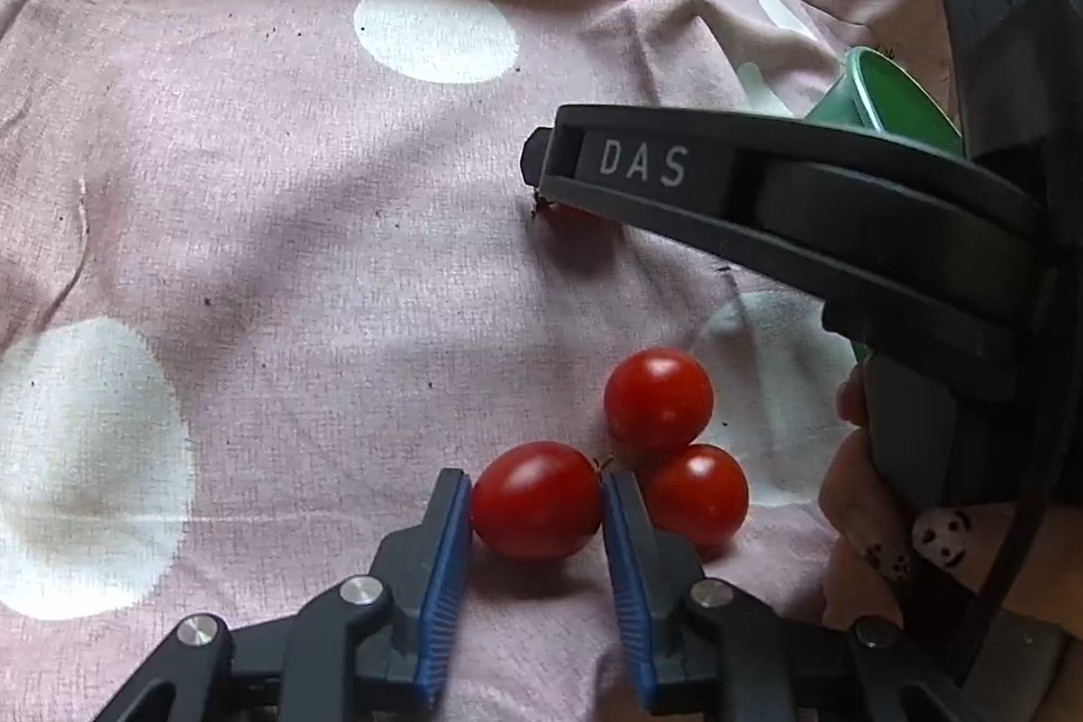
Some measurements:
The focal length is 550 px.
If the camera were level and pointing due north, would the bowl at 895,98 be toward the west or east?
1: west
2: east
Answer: 2
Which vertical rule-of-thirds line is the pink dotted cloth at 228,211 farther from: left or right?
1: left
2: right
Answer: 2
